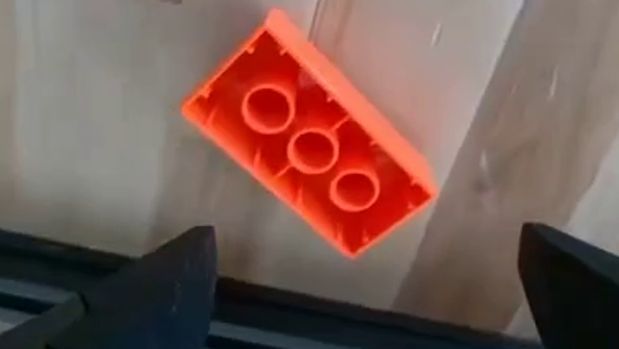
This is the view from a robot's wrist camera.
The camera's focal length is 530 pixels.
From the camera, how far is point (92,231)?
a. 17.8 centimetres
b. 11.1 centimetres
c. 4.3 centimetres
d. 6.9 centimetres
a
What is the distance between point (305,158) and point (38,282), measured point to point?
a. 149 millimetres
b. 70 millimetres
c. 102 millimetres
c
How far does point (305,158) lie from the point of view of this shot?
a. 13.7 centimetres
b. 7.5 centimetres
a
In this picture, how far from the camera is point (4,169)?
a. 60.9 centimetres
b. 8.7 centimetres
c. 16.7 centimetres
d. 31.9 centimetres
c
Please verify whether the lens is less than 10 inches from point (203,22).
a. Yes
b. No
a
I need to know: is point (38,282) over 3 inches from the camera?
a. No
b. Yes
b
